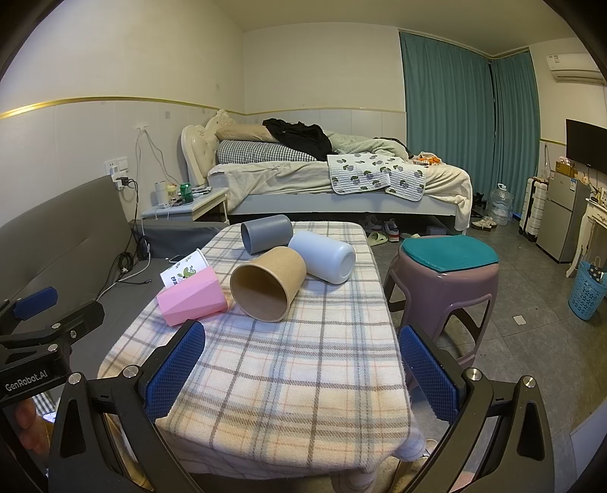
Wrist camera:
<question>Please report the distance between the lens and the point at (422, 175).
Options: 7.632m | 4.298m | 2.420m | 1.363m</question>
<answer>1.363m</answer>
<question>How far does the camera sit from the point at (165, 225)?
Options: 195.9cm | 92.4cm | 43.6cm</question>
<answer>92.4cm</answer>
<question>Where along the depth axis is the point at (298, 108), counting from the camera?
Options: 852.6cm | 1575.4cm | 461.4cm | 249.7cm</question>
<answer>249.7cm</answer>
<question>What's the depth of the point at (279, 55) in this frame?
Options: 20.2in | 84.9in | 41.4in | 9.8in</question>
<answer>84.9in</answer>
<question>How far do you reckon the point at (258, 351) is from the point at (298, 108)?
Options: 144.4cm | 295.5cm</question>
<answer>295.5cm</answer>
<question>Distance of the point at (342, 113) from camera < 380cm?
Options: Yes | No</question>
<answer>Yes</answer>
